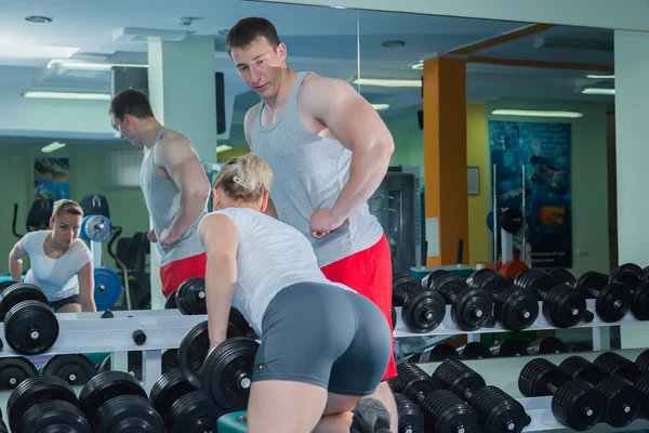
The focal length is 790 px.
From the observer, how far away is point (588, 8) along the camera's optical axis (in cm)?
434

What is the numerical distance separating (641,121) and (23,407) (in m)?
3.59

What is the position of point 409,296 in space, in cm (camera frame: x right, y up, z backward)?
(37, -35, -346)

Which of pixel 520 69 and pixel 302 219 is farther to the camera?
pixel 520 69

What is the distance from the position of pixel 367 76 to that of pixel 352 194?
1956mm

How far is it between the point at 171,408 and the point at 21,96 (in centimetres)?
153

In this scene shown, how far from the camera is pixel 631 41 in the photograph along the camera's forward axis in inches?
177

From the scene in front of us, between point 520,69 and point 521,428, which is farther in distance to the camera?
point 520,69

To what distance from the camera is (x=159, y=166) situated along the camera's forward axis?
334cm

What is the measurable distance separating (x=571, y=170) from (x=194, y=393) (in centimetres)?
268

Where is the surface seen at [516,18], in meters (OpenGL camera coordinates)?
(1.02, 1.05, -4.18)

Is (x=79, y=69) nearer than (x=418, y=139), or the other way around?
(x=79, y=69)

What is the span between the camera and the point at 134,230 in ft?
11.3

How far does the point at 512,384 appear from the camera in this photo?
414 centimetres

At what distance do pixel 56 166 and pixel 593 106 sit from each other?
293cm

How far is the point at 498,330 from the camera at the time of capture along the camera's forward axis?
370 cm

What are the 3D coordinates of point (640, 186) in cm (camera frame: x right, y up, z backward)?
(181, 17, -450)

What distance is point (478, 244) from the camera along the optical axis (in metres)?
4.27

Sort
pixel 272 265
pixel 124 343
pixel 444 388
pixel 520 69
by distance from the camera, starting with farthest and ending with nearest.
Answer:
1. pixel 520 69
2. pixel 444 388
3. pixel 124 343
4. pixel 272 265

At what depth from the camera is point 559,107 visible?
14.5ft

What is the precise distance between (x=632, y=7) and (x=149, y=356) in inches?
130

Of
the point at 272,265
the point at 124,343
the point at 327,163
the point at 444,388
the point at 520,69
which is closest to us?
the point at 272,265

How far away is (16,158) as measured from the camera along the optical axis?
3.32 meters
